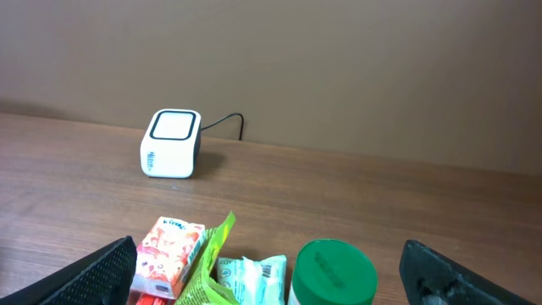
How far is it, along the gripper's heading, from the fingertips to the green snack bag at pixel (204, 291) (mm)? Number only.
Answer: 80
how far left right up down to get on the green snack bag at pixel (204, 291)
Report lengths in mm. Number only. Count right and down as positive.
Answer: [-51, 121]
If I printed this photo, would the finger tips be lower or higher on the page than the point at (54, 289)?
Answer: higher
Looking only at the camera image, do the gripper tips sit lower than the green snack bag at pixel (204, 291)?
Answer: no
